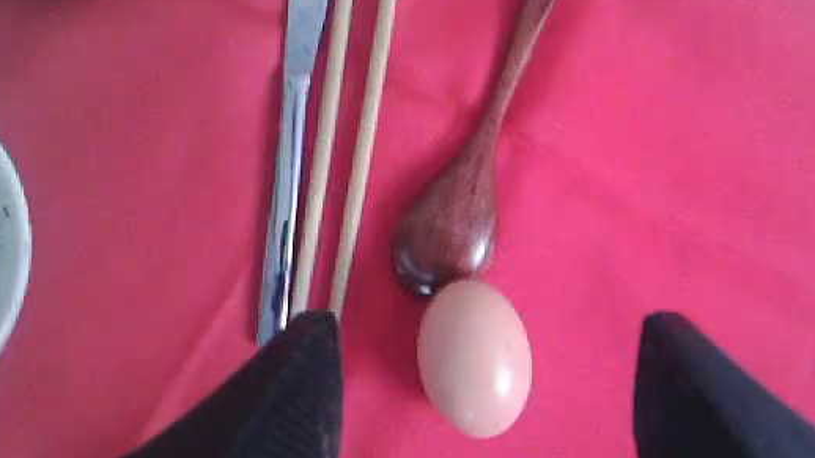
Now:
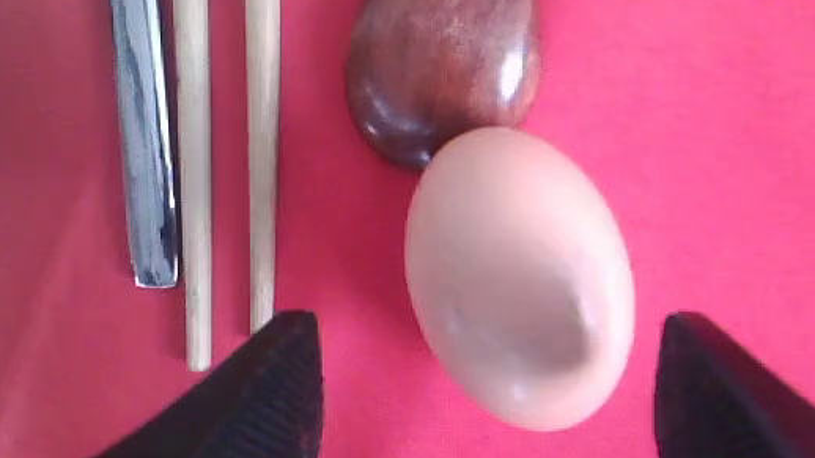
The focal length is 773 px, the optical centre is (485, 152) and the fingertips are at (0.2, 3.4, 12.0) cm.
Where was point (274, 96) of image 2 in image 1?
[353, 249]
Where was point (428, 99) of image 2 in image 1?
[437, 262]
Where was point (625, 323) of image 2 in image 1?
[526, 385]
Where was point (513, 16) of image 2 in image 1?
[486, 224]
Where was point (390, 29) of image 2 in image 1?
[423, 223]
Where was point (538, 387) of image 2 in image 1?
[480, 412]
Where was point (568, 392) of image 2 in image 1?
[495, 416]
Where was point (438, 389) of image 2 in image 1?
[416, 417]
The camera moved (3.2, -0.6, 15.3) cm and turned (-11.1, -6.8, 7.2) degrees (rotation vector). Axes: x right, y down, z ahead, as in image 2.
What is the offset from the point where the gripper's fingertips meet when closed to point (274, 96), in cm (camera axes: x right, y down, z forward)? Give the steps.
Match in image 1: (353, 249)
Lens distortion: small
Corrected for the turn = (353, 249) rotated by (11.1, 6.8, -7.2) degrees = (450, 108)
Disparity in x = 450 − 274 = 176 px
Pixels from centre = 450 − 485 = -35 px
Depth = (focal length × move right − pixels from centre × move ahead) ÷ disparity = (773 × 3.2 − (-35) × 15.3) ÷ 176 = (2473.6 − (-535.5)) ÷ 176 = 3009.1 ÷ 176 = 17.1 cm
Right of the camera = (x − centre x) × depth ÷ focal length = (274 − 485) × 17.1 ÷ 773 = -4.7 cm
Down from the camera = (y − centre y) × depth ÷ focal length = (96 − 152) × 17.1 ÷ 773 = -1.2 cm
Offset = (right, down, depth) − fingertips = (-4.7, -1.2, 17.1) − (0.2, 3.4, 12.0) = (-4.9, -4.6, 5.1) cm
Between the fingers? no
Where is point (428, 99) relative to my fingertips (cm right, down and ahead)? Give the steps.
Match in image 1: (437, 262)
Lens distortion: small
Corrected for the turn = (437, 262) rotated by (11.1, 6.8, -7.2) degrees = (534, 111)
Disparity in x = 534 − 428 = 106 px
Pixels from centre = 534 − 485 = 49 px
Depth = (focal length × move right − pixels from centre × move ahead) ÷ disparity = (773 × 3.2 − 49 × 15.3) ÷ 106 = (2473.6 − 749.7) ÷ 106 = 1723.9 ÷ 106 = 16.3 cm
Right of the camera = (x − centre x) × depth ÷ focal length = (428 − 485) × 16.3 ÷ 773 = -1.2 cm
Down from the camera = (y − centre y) × depth ÷ focal length = (99 − 152) × 16.3 ÷ 773 = -1.1 cm
Offset = (right, down, depth) − fingertips = (-1.2, -1.1, 16.3) − (0.2, 3.4, 12.0) = (-1.4, -4.5, 4.3) cm
Between the fingers? no
